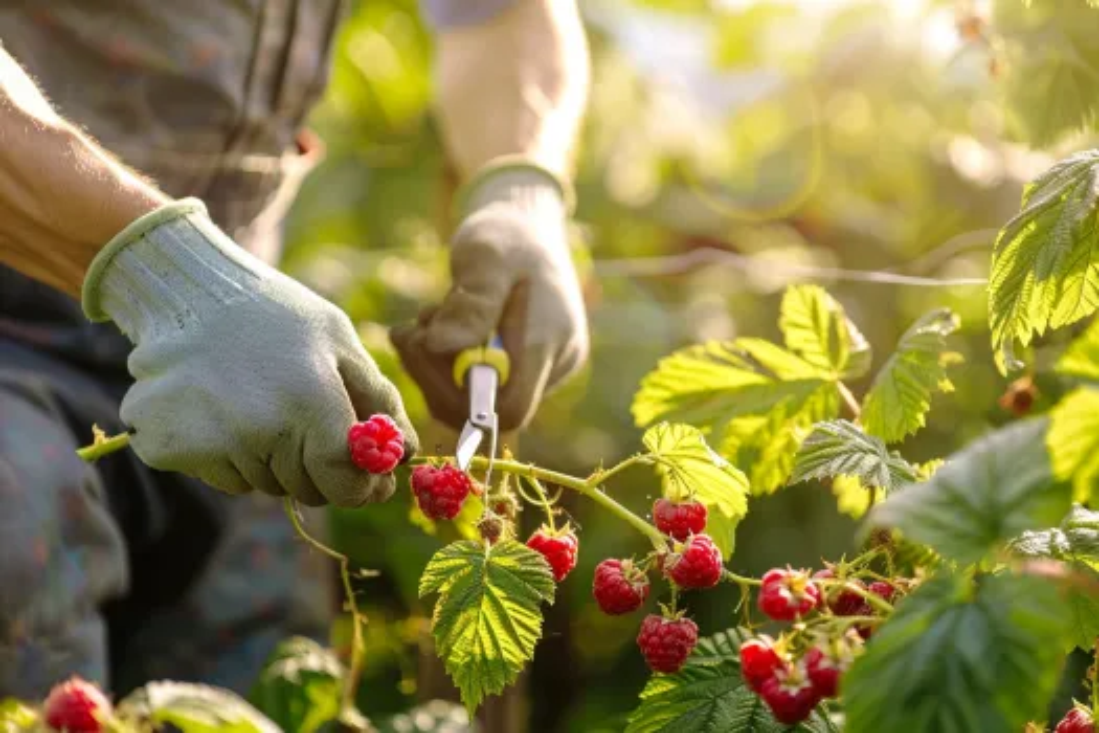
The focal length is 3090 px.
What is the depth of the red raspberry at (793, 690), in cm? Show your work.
Edge pixels: (774, 671), (805, 719)
True size ≈ 2.0 cm
Size in the image = √((805 - 774)² + (719 - 671)²) = 57 px
Distance = focal length · true size / size in the image = 3090 · 2.0 / 57 = 108.4 cm
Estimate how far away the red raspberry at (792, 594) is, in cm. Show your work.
Edge pixels: (757, 594), (820, 594)
True size ≈ 2.2 cm
Size in the image = 820 - 757 = 63 px
Distance = focal length · true size / size in the image = 3090 · 2.2 / 63 = 107.9 cm
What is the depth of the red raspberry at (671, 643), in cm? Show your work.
Edge pixels: (636, 640), (697, 640)
True size ≈ 2.3 cm
Size in the image = 697 - 636 = 61 px
Distance = focal length · true size / size in the image = 3090 · 2.3 / 61 = 116.5 cm
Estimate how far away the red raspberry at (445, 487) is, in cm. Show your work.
Edge pixels: (412, 491), (473, 491)
True size ≈ 2.4 cm
Size in the image = 473 - 412 = 61 px
Distance = focal length · true size / size in the image = 3090 · 2.4 / 61 = 121.6 cm
